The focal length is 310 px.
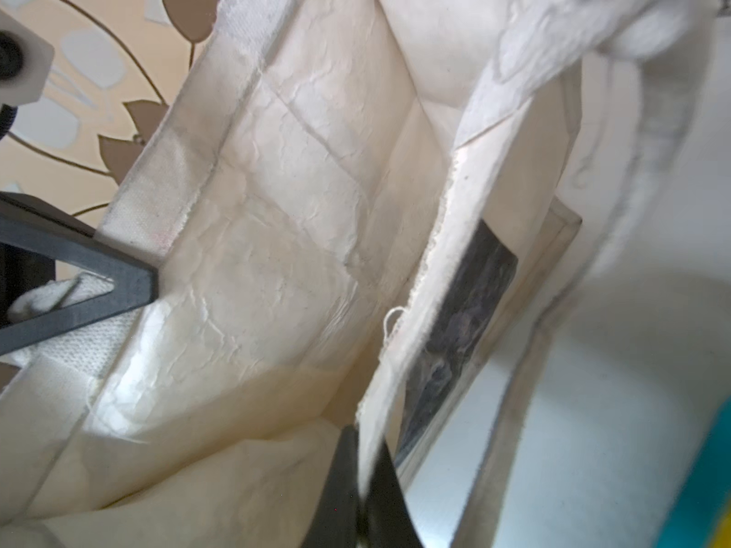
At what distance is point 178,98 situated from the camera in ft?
0.446

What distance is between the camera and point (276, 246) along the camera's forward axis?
0.187 m

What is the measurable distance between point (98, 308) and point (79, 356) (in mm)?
27

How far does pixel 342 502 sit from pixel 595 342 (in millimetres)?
292

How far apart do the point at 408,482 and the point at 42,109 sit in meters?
0.588

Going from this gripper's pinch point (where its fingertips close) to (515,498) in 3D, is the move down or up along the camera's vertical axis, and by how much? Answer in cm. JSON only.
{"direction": "down", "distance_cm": 12.5}

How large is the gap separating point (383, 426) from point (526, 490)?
253 mm

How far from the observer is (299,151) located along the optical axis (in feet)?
0.570

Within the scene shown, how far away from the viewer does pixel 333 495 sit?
0.218 ft

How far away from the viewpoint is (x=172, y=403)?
168mm

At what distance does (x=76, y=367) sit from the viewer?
144mm

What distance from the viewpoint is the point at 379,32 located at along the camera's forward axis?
167 mm

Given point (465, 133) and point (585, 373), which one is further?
point (585, 373)

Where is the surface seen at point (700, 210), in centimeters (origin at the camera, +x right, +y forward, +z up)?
(29.2, 26.8, 5.2)

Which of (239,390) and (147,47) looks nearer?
(239,390)

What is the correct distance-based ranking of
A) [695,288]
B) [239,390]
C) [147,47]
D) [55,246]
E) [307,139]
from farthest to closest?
[147,47], [695,288], [239,390], [307,139], [55,246]

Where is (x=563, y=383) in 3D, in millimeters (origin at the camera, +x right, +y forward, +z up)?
(173, 273, -89)

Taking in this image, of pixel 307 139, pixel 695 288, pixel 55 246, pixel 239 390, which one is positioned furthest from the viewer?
pixel 695 288

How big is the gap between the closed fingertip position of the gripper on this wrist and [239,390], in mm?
131

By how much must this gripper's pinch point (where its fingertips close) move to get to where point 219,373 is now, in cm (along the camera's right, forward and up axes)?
(-8.4, 8.7, -0.7)

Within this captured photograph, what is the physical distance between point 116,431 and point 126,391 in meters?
0.022

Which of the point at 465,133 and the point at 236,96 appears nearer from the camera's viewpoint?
the point at 465,133

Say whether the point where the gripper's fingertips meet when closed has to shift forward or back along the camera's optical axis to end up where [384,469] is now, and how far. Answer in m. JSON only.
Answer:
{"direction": "back", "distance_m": 0.022}

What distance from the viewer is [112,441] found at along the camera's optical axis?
0.158m

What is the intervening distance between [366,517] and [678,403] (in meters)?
0.293

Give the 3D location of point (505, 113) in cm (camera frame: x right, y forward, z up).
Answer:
(3.4, 7.3, 3.6)

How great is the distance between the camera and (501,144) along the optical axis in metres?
0.073
